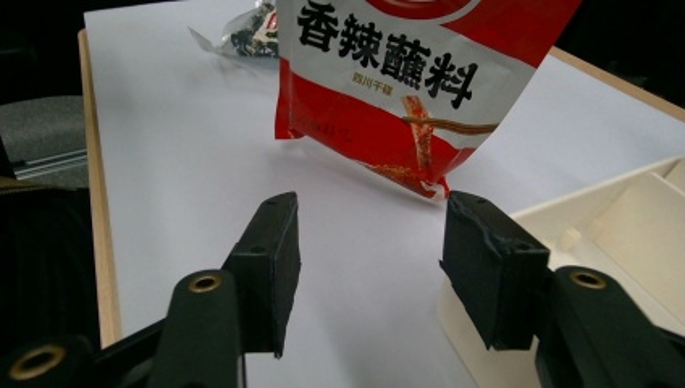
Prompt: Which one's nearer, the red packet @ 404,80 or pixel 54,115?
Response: the red packet @ 404,80

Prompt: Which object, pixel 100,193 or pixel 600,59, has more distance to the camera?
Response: pixel 600,59

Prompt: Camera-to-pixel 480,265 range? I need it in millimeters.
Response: approx. 79 millimeters

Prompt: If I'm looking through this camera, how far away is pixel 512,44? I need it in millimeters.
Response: approx. 168 millimeters

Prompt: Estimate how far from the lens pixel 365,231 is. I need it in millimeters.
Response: approx. 239 millimeters

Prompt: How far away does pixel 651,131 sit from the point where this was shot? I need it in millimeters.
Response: approx. 334 millimeters

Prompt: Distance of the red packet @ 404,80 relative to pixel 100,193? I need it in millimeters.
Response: approx. 234 millimeters

